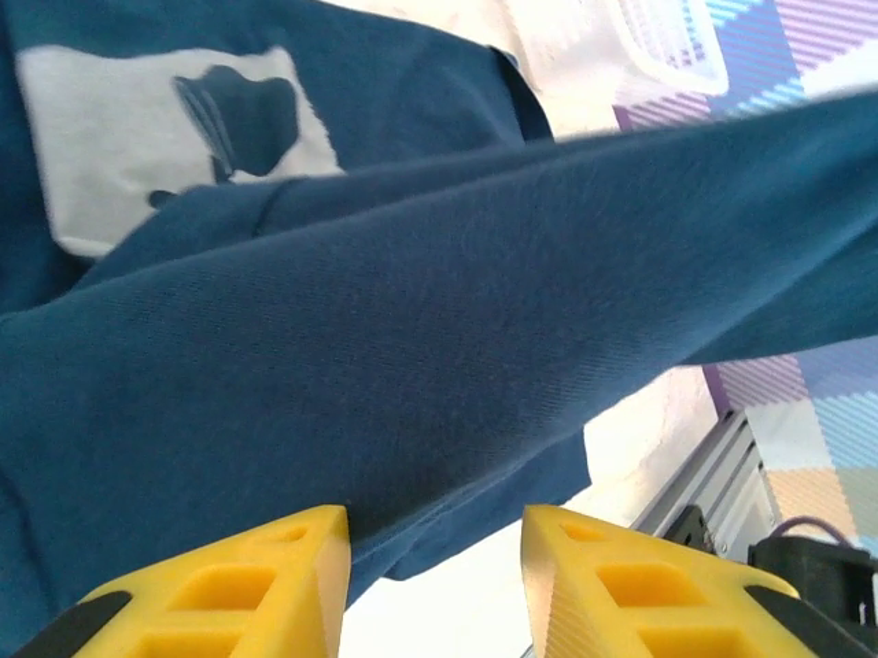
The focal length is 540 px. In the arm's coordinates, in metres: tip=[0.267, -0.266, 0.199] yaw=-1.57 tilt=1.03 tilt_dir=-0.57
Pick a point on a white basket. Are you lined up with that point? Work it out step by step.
White basket: pixel (629, 51)
Spot straight below the gripper: (380, 534)
Error right in the picture ≈ 0.253 m
Error up in the picture ≈ 0.341 m
Picture right, in the arm's axes = (cos(yaw), sin(yaw)) = (cos(-1.57), sin(-1.57)) = (0.001, -1.000)
Picture up, in the arm's axes = (-sin(yaw), cos(yaw)) = (1.000, 0.001)
Move = error right · picture right + error up · picture up = 0.253 · (0.001, -1.000) + 0.341 · (1.000, 0.001) = (0.341, -0.253) m
Goal = tip + move = (0.267, -0.266) + (0.341, -0.253) = (0.608, -0.519) m
Distance to move = √(0.341² + (-0.253)²) = 0.425 m
Lined up (within 0.02 m)? 0.425 ≥ 0.02, so no
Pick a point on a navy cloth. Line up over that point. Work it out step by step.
Navy cloth: pixel (391, 339)
Spot straight below the gripper: (380, 534)
Error right in the picture ≈ -0.007 m (measured parallel to the ground, though from here the point appears right of the landing spot)
Error up in the picture ≈ 0.036 m
Picture right, in the arm's axes = (cos(yaw), sin(yaw)) = (cos(-1.57), sin(-1.57)) = (0.001, -1.000)
Picture up, in the arm's axes = (-sin(yaw), cos(yaw)) = (1.000, 0.001)
Move = error right · picture right + error up · picture up = -0.007 · (0.001, -1.000) + 0.036 · (1.000, 0.001) = (0.036, 0.007) m
Goal = tip + move = (0.267, -0.266) + (0.036, 0.007) = (0.303, -0.259) m
Distance to move = √(0.036² + 0.007²) = 0.037 m
Lined up before moving (within 0.02 m)? 0.037 ≥ 0.02, so no
